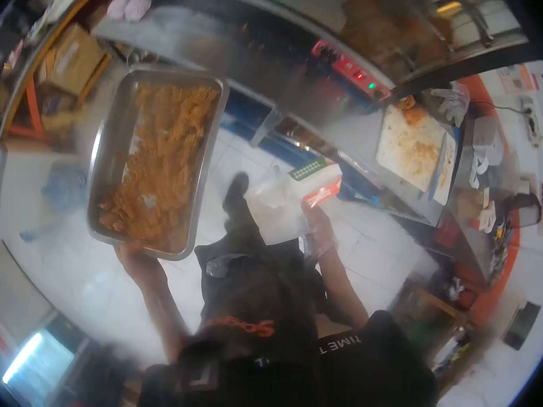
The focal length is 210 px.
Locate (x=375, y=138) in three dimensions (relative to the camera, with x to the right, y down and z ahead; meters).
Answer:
(0.329, -0.202, 0.575)

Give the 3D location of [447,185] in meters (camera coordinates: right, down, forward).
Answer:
(0.720, -0.069, 0.626)

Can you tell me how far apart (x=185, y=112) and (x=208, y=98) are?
0.150 feet

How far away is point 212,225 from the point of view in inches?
54.85

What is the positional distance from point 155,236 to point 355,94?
0.61 metres

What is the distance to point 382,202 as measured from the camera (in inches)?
34.94

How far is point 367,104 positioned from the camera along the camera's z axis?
0.52m

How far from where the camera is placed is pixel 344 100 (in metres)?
0.55

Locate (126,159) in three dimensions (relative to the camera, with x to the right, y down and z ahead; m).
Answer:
(-0.254, -0.075, 0.297)

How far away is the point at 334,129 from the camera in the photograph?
63.4cm

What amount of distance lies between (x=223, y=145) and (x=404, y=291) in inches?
88.30

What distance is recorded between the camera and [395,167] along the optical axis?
555 mm

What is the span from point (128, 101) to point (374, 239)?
181.5cm

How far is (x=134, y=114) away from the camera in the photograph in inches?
11.37

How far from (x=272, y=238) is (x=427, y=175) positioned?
608mm

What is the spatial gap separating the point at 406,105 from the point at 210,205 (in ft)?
4.14

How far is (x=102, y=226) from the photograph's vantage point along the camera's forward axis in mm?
265

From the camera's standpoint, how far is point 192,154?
1.032 ft
